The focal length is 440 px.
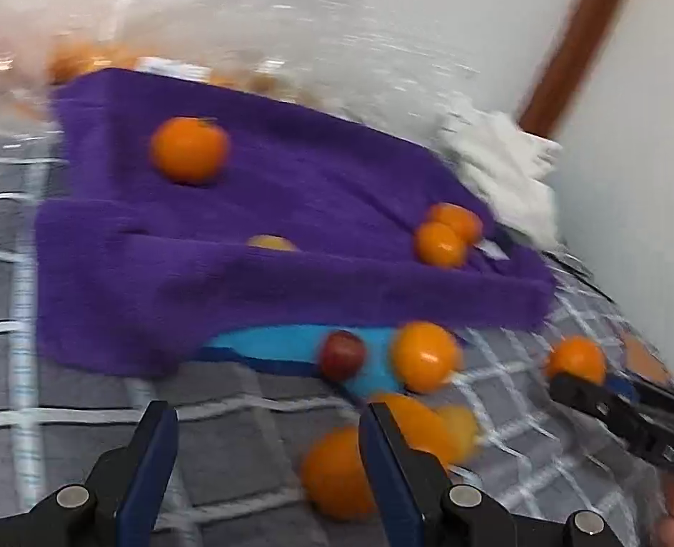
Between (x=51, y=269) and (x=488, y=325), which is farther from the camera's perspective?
(x=488, y=325)

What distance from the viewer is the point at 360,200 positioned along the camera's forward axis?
34.3 cm

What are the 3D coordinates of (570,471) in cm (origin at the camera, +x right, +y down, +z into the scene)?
(14.3, 11.2, 21.5)

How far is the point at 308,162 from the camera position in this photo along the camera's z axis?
0.351 meters

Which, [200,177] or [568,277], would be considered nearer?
[200,177]

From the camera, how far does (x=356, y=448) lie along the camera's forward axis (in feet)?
0.438

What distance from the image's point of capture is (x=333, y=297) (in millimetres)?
197

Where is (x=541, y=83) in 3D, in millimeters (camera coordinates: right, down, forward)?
(388, -350, 698)

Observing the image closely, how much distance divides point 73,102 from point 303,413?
8.21 inches

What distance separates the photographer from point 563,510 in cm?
19.0

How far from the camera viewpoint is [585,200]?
68.3 cm

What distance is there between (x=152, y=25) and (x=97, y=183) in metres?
0.263

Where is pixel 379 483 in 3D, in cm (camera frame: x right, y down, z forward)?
(1.1, 4.6, 9.0)

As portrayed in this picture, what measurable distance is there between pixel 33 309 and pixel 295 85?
356 millimetres

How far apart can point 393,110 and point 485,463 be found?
43.5 cm

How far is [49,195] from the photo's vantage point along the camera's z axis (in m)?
0.182

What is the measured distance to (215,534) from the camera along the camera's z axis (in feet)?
0.364

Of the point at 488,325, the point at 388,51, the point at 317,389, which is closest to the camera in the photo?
the point at 317,389

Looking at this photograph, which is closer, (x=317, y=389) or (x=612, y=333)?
(x=317, y=389)

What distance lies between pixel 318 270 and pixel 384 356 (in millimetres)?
60

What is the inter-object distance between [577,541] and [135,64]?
1.326ft

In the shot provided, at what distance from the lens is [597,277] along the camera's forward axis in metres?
0.664

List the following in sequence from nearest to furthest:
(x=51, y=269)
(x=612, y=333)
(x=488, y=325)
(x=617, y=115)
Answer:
(x=51, y=269)
(x=488, y=325)
(x=612, y=333)
(x=617, y=115)
